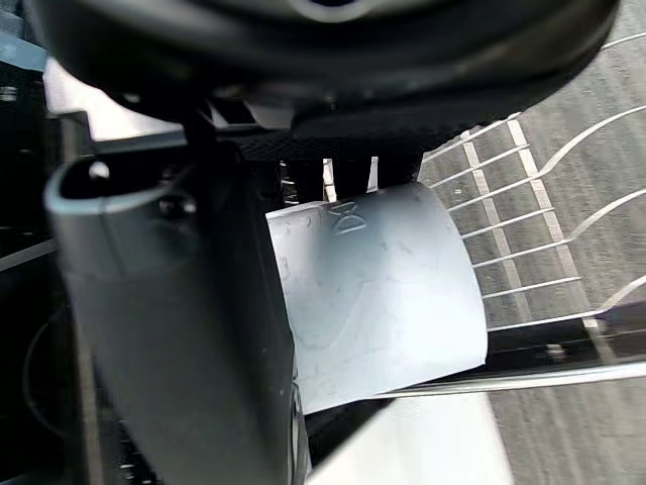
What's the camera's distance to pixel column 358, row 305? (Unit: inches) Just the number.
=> 3.6
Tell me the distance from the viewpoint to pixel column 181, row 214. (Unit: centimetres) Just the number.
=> 4.1
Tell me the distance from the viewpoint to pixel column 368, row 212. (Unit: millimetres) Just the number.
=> 100
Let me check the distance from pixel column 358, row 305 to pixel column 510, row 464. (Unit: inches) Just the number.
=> 27.0
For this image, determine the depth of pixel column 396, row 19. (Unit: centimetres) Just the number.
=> 3.9
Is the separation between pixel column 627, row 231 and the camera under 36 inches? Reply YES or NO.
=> YES
